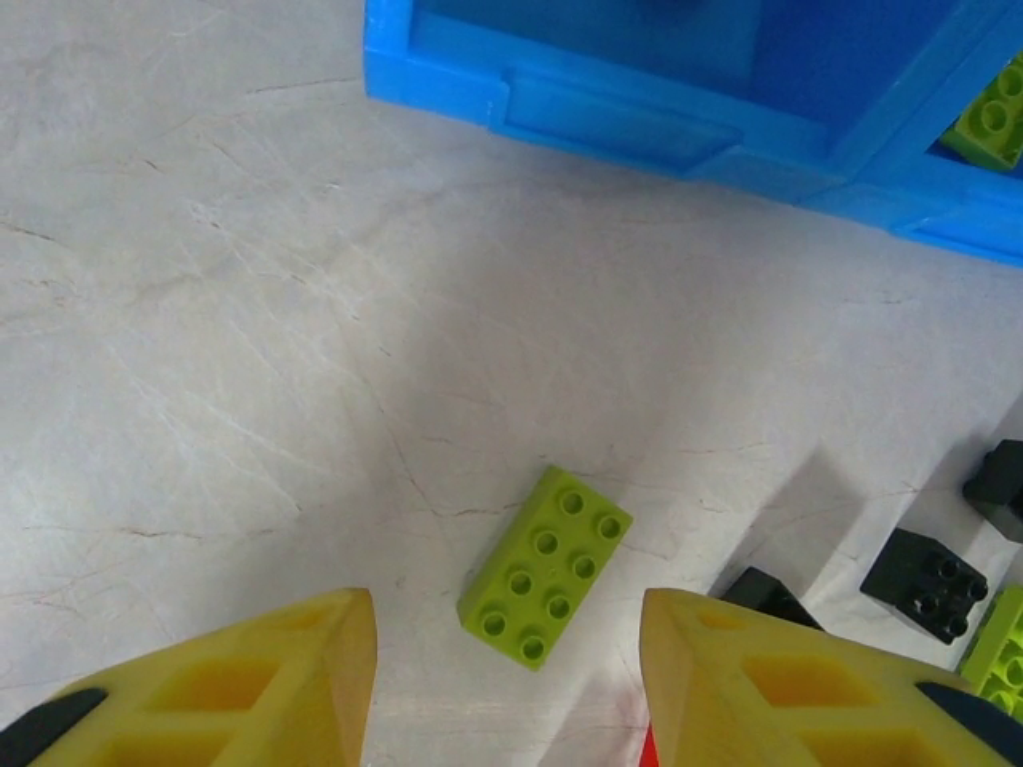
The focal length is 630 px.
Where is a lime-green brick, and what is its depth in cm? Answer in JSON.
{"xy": [528, 592], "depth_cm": 20.9}
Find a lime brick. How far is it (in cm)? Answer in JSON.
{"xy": [985, 135], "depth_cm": 25.0}
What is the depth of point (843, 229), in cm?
25.5
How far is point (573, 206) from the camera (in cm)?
23.4
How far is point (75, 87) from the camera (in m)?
0.203
